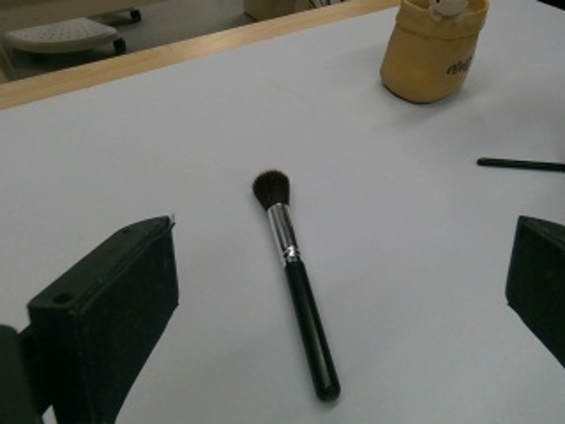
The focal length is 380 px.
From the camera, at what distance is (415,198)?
26.5 centimetres

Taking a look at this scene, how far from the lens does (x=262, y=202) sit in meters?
0.256

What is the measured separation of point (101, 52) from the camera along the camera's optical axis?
1.739 meters

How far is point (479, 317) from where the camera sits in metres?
0.203

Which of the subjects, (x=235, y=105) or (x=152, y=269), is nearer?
(x=152, y=269)

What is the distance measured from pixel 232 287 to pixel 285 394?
6.6cm

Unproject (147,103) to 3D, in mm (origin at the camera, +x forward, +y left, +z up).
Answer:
(354, 122, 99)

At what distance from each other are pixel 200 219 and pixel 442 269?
155 mm

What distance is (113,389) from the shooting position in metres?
0.071

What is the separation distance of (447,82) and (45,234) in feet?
1.093

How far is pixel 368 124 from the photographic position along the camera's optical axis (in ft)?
1.075

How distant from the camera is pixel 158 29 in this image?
1896 millimetres

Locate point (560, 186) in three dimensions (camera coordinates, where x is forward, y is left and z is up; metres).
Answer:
(0.271, -0.206, 0.019)

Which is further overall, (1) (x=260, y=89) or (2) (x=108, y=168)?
(1) (x=260, y=89)

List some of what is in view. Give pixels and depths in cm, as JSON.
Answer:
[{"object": "tan cup", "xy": [433, 48], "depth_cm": 31.1}, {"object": "black powder brush", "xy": [295, 283], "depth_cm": 21.0}]

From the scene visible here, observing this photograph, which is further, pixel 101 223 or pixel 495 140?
pixel 495 140

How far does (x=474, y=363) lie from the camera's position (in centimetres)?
18.6

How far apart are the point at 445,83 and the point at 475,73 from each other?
8.5 centimetres
